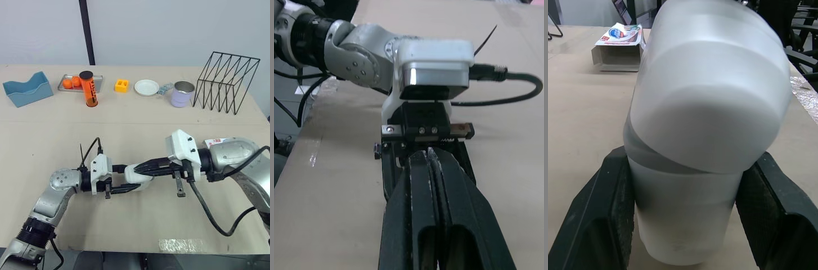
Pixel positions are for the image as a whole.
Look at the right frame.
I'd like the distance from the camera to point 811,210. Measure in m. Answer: About 0.062 metres.
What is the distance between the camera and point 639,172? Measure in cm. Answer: About 7.1 centimetres.
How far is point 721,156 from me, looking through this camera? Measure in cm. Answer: About 6.2 centimetres.
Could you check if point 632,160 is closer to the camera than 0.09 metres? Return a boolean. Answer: True
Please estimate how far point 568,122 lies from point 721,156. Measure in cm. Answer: About 19.6 centimetres.
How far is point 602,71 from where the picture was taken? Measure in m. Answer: About 0.323 metres.
